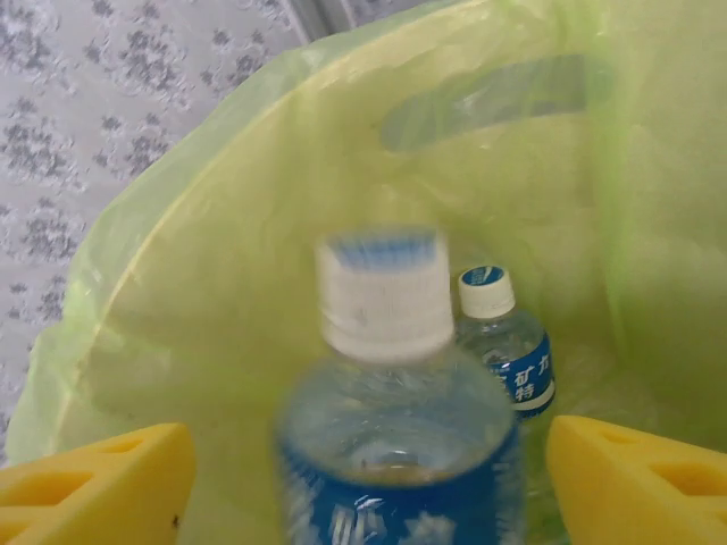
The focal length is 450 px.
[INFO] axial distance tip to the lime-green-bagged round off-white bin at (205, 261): 7.7 cm
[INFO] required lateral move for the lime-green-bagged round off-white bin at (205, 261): left
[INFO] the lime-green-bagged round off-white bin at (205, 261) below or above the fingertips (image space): above
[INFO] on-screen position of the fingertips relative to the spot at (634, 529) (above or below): above
